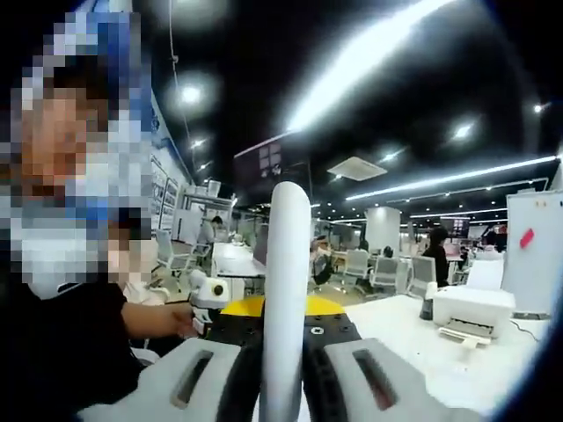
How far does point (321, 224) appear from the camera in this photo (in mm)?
5142

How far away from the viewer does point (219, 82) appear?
189.2 centimetres

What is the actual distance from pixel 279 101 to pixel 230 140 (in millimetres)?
1444

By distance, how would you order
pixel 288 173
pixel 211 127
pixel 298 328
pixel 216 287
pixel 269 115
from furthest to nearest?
pixel 211 127 > pixel 269 115 > pixel 288 173 > pixel 216 287 > pixel 298 328

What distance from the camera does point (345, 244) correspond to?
4.977m

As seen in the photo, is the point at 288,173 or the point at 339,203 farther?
the point at 339,203

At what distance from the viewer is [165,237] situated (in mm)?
2347

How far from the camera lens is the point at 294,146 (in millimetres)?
841

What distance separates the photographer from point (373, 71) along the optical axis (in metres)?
1.421

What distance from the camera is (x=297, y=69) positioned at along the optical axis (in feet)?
5.356

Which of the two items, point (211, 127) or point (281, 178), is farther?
point (211, 127)

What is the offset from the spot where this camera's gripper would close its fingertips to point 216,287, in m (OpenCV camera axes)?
(-0.140, 0.091, 0.201)

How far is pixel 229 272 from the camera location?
81.2cm

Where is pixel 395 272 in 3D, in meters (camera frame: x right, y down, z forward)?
(1.892, 0.974, 2.576)

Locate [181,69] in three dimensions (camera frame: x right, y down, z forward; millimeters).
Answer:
(-1306, -1874, 1586)

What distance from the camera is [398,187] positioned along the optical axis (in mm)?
3873

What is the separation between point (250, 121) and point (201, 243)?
249.9cm

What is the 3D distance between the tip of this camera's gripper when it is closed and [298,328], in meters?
0.056

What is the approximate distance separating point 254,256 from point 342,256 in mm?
3626

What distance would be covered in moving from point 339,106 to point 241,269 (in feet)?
7.768

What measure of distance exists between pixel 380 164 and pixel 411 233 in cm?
146.3

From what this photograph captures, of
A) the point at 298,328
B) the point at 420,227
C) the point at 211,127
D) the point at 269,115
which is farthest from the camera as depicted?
the point at 420,227

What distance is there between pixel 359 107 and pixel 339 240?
146.68 inches

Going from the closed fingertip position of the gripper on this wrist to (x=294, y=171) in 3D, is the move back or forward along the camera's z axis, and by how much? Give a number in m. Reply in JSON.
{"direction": "forward", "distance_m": 0.728}

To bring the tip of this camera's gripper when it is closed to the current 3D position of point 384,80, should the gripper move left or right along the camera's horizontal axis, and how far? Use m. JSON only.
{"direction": "right", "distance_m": 1.178}

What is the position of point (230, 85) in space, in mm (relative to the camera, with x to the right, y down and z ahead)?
(-683, -1709, 1970)

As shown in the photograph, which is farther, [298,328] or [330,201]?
[330,201]
